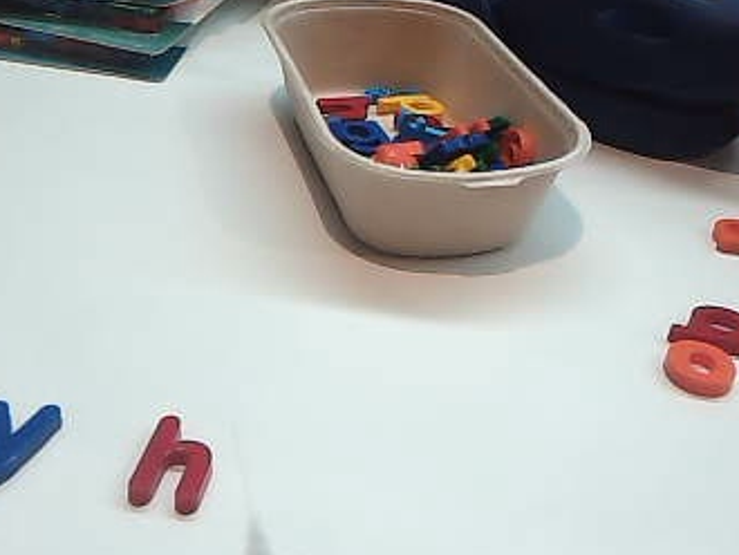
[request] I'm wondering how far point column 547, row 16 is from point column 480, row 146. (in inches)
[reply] Approximately 4 in.
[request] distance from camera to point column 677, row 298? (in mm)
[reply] Close to 409 mm.
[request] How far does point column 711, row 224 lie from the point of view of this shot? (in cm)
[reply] That's 46 cm.
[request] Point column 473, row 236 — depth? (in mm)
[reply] Its depth is about 403 mm.
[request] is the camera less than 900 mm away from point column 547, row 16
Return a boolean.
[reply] True
